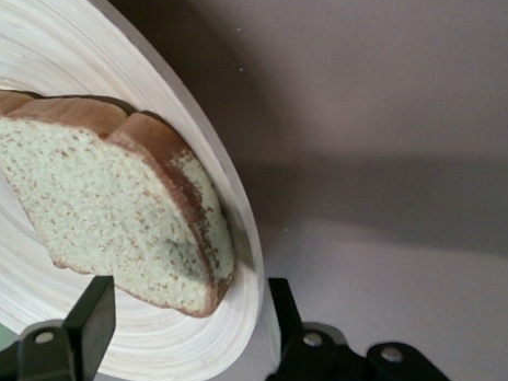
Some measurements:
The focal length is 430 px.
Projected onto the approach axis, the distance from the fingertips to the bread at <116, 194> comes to 0.5 in.
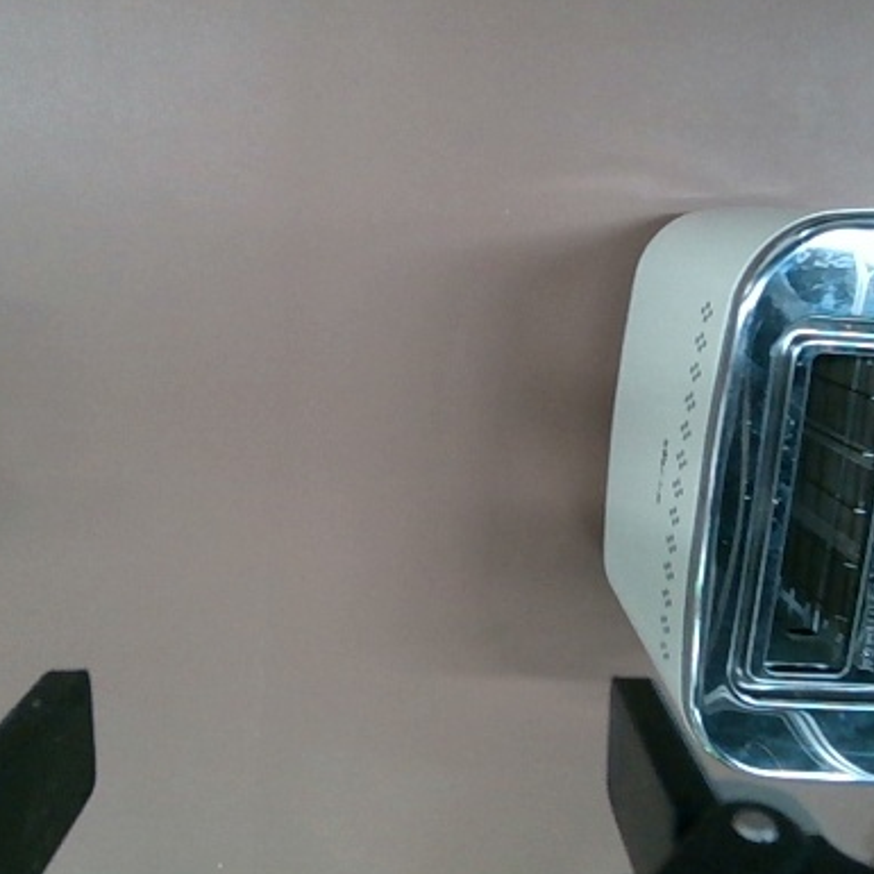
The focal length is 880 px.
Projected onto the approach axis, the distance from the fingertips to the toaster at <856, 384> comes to 7.9 in.
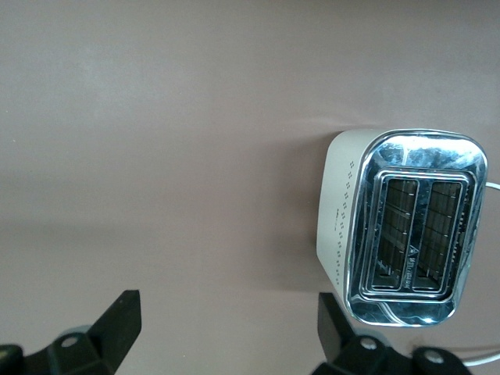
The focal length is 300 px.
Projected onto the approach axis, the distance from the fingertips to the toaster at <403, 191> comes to 7.9 in.
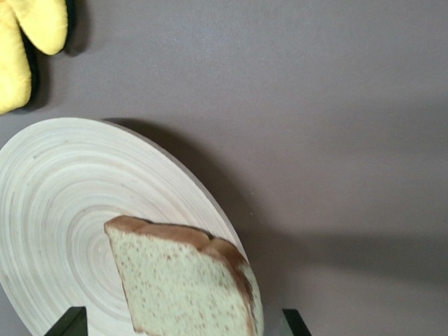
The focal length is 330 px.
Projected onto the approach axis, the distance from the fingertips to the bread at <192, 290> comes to 3.2 in.
